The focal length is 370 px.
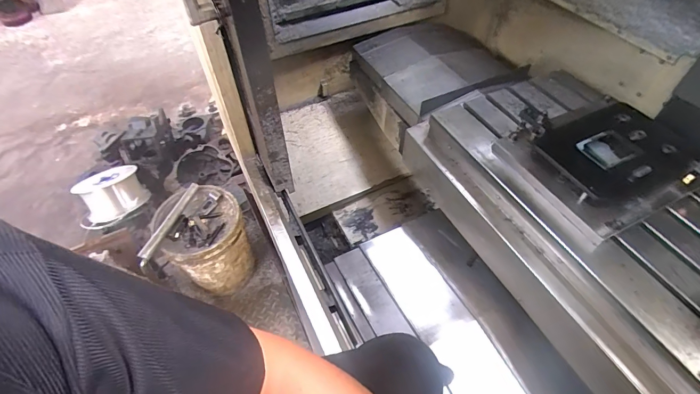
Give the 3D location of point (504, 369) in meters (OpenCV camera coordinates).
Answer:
(0.436, 0.486, 1.049)

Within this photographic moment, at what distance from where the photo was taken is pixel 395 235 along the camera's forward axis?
4.377ft

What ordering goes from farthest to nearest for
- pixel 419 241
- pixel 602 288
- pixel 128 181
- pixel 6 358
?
pixel 128 181 → pixel 419 241 → pixel 602 288 → pixel 6 358

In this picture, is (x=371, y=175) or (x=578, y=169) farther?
(x=371, y=175)

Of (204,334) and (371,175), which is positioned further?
(371,175)

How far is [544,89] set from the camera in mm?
1270

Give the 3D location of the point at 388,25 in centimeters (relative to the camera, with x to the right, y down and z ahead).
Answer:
(18.4, -82.8, 179.4)

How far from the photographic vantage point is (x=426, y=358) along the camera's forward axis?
409mm

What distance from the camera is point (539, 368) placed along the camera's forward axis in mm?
1013

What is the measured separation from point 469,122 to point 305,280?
28.33 inches

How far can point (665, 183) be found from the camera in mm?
974

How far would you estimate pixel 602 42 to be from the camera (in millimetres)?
1523

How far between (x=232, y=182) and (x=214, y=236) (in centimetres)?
84.0

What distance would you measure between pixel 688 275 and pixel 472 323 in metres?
0.523

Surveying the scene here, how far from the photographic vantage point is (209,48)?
935mm

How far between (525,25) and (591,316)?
143.9 centimetres

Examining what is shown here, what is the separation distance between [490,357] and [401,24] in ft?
4.974

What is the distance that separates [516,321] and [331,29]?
4.630ft

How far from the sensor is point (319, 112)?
1.941m

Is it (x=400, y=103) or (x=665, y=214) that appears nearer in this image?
(x=665, y=214)

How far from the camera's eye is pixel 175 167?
1.950 metres

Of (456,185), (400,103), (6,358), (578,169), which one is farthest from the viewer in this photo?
(400,103)

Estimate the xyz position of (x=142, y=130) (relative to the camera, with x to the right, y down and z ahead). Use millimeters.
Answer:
(-1015, -327, 1820)
